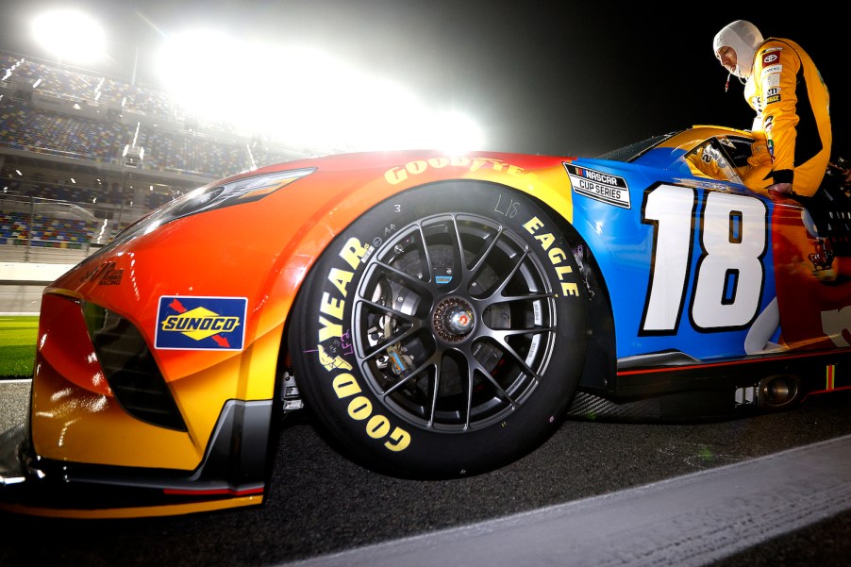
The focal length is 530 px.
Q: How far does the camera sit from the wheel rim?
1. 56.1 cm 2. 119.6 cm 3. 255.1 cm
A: 2
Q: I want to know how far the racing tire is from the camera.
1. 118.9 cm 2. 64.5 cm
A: 1
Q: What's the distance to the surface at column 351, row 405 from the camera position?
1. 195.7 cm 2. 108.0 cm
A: 2
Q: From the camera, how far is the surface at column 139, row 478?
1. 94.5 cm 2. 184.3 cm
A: 1
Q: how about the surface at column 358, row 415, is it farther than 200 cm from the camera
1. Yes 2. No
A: 2
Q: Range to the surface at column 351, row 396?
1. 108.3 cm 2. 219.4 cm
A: 1
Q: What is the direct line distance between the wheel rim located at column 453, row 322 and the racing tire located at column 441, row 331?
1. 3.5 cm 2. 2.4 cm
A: 1
